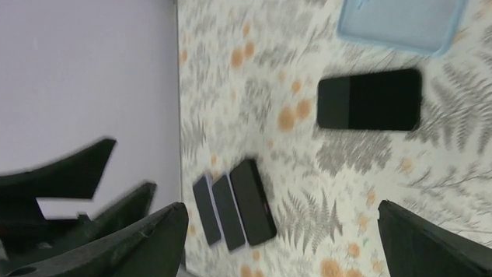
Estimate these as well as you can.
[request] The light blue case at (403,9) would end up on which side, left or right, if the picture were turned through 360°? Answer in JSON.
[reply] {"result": "right"}
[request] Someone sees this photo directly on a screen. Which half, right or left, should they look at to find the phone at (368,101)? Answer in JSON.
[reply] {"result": "right"}
